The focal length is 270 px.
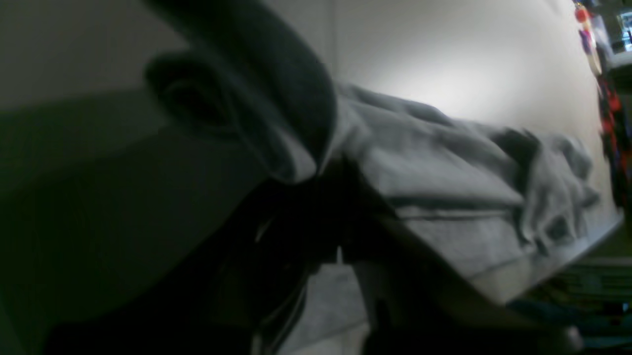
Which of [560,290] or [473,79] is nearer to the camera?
[473,79]

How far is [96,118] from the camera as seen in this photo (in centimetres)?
11.9

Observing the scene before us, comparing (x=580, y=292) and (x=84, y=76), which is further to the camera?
(x=580, y=292)

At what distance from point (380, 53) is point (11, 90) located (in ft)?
0.752

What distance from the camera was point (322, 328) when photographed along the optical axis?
15.9cm

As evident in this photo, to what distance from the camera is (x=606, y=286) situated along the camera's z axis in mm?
800

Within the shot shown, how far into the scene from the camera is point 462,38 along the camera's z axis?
0.315 meters

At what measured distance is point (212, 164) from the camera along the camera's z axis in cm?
13.6

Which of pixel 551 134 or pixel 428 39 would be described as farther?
pixel 551 134

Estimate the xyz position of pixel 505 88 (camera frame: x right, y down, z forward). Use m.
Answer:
(0.256, -0.128, 0.369)

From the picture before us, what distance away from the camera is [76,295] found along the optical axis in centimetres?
10.9

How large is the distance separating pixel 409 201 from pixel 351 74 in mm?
109

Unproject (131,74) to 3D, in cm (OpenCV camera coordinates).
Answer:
(-9.2, -5.1, 12.8)

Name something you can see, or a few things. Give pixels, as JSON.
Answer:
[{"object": "T-shirt", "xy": [445, 162]}]

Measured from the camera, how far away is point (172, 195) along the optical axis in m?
0.132

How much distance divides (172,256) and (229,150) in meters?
0.059

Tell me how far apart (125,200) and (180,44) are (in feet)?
0.280

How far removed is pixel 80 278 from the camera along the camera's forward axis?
0.361ft
